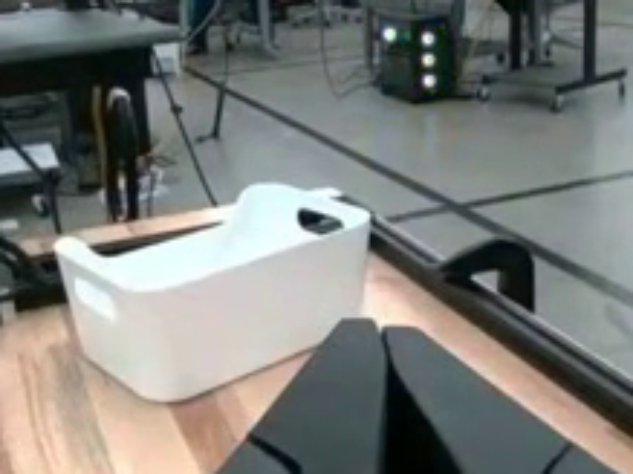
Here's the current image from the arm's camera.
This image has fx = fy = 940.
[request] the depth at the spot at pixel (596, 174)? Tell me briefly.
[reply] Maybe 3.80 m.
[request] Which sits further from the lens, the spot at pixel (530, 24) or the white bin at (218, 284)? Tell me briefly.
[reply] the spot at pixel (530, 24)
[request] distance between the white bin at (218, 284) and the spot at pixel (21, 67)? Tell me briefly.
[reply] About 0.72 m, straight-line.
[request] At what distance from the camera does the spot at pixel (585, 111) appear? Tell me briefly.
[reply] Depth: 4.77 m.
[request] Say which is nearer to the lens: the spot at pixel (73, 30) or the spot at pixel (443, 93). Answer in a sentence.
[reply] It looks like the spot at pixel (73, 30) is nearer.
